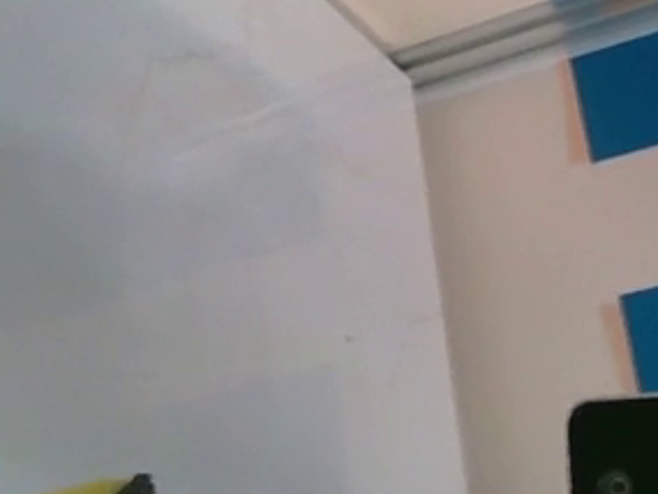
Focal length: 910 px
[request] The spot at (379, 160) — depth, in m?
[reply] 0.65 metres
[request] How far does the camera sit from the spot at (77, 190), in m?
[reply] 0.37 metres
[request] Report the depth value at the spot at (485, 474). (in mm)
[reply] 674 millimetres
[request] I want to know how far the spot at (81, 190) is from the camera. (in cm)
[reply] 38 centimetres
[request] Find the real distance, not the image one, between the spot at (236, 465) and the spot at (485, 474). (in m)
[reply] 0.31 metres
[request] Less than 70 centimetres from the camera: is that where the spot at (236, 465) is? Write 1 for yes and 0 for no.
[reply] 1
